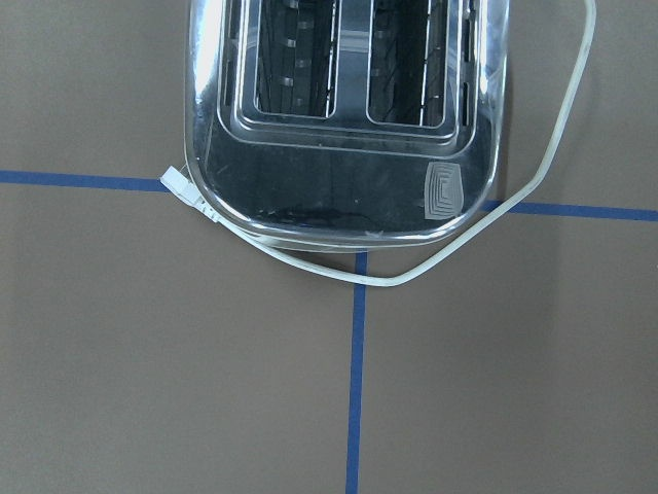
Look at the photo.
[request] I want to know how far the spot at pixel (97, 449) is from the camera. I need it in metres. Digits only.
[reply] 0.386
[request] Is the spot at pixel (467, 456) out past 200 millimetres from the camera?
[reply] yes
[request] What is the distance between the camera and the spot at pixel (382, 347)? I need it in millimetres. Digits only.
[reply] 410
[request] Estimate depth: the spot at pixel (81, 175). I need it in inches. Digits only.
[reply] 15.4
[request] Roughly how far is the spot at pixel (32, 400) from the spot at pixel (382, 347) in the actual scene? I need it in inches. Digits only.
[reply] 11.4
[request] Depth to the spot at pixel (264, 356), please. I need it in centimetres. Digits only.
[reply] 40.0
